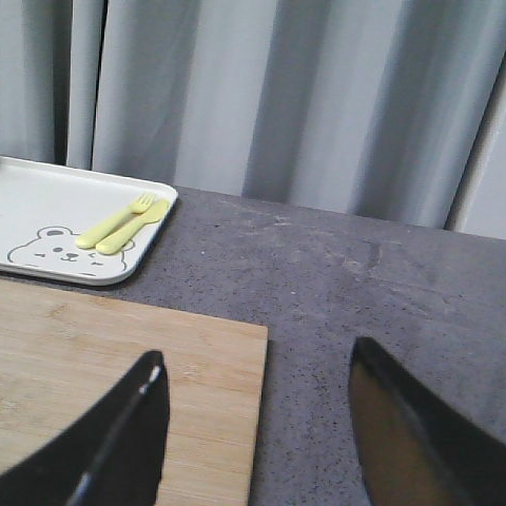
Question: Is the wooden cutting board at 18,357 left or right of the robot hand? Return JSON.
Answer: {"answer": "left"}

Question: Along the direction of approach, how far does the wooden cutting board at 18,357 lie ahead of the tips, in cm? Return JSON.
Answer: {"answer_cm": 22.0}

